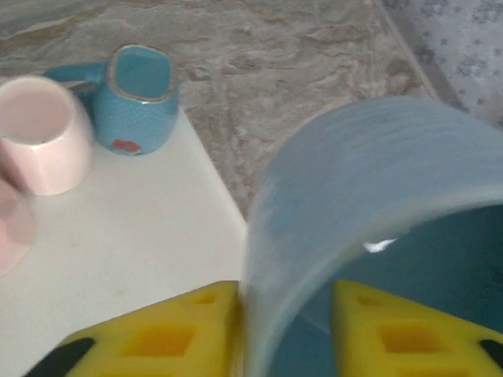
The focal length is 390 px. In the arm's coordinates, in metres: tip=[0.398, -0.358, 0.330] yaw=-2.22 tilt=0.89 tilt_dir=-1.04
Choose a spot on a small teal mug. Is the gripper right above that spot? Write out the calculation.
Small teal mug: pixel (140, 101)
Where the gripper would land: (144, 299)
Offset right in the picture ~ -0.031 m
Offset up in the picture ~ 0.143 m
Picture right, in the arm's axes = (cos(yaw), sin(yaw)) = (cos(-2.22), sin(-2.22)) = (-0.605, -0.797)
Picture up, in the arm's axes = (-sin(yaw), cos(yaw)) = (0.797, -0.605)
Move = offset right * picture right + offset up * picture up = -0.031 * (-0.605, -0.797) + 0.143 * (0.797, -0.605) = (0.133, -0.062) m
New position = tip + move = (0.398, -0.358) + (0.133, -0.062) = (0.531, -0.420) m
Distance to move = sqrt(0.133**2 + (-0.062)**2) = 0.147 m
Lined up (within 0.02 m)? 0.147 >= 0.02, so no
